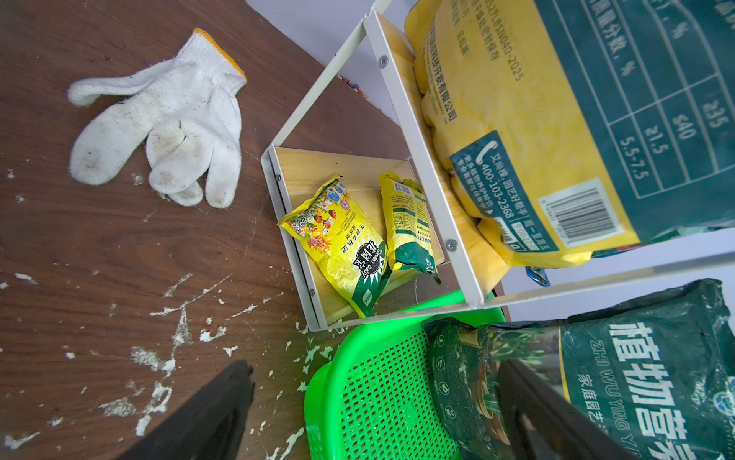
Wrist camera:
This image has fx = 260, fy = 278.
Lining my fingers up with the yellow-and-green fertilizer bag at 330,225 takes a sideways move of 4.4 centimeters to the left.
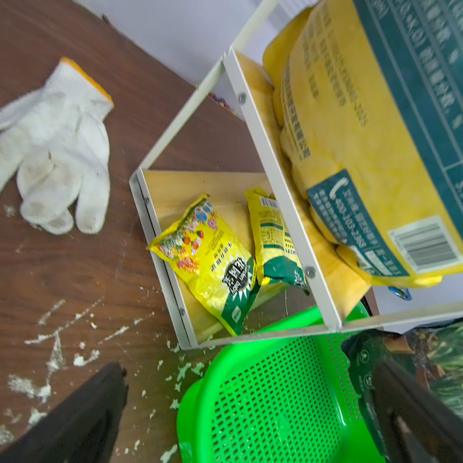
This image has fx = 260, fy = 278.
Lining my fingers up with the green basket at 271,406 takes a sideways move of 3.5 centimeters to the right.
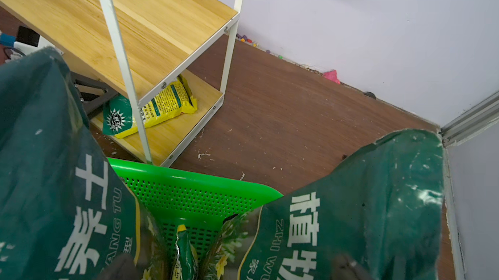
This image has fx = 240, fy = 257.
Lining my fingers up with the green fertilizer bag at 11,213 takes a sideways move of 9.7 centimeters to the left.
